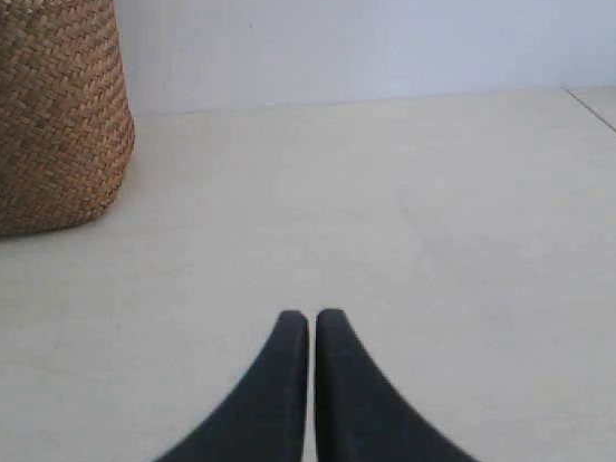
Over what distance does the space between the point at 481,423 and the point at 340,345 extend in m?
0.25

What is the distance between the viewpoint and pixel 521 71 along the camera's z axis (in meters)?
0.67

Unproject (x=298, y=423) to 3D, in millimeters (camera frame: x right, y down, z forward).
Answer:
(-1, 26, 78)

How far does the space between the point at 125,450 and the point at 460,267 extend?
0.843 feet

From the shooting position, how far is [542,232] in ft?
1.47

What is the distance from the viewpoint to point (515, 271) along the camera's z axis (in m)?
0.41

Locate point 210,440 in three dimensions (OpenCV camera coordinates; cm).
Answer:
(-1.2, 2.6, 7.1)

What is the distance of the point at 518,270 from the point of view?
0.41 metres

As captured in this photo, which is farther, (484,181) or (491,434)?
(484,181)

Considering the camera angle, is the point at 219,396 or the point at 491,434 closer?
the point at 491,434

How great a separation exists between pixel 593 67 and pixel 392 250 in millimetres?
428

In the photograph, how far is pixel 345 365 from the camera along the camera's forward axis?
0.09 metres

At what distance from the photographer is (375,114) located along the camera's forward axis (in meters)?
0.65

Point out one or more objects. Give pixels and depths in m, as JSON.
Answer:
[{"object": "basket", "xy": [39, 90], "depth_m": 0.407}]

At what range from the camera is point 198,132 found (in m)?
0.63

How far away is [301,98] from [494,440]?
47.0 cm

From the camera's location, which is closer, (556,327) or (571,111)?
(556,327)

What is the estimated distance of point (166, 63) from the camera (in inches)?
24.79
